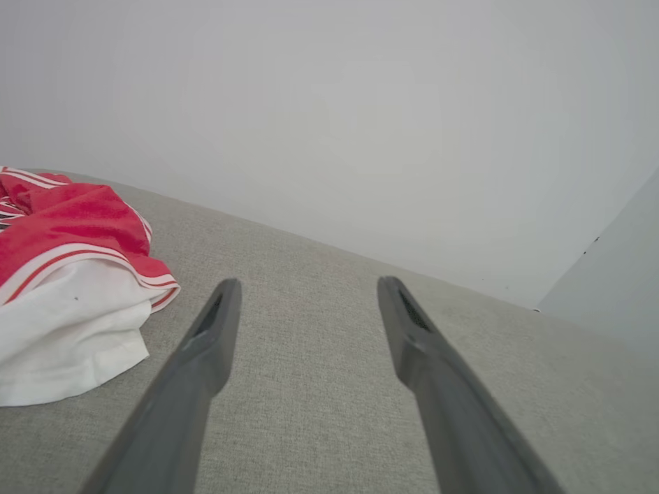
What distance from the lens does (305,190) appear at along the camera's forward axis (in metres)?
0.61

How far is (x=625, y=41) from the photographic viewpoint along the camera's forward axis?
0.52 meters

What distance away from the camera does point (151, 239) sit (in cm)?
34.4

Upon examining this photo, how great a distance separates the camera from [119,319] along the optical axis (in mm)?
214

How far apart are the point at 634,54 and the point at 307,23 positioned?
0.52 meters

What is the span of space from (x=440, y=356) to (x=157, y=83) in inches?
22.25

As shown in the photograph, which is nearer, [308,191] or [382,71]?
[382,71]

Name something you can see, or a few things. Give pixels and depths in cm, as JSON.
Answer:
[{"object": "garment", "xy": [5, 274], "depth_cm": 17.2}]

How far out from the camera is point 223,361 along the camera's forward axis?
3.22 inches

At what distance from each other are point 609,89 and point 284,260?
608 mm

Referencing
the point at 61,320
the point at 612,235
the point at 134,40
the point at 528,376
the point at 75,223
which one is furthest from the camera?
the point at 612,235

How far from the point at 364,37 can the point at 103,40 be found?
1.210 ft

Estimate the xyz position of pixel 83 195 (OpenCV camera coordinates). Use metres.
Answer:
(-0.183, -0.038, 0.243)

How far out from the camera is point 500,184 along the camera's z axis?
644 millimetres

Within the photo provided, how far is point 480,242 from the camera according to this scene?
0.71m

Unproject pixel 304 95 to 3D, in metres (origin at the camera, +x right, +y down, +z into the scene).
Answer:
(-0.039, -0.233, 0.519)

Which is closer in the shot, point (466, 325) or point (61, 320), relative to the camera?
point (61, 320)

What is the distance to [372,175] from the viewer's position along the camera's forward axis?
0.61 metres
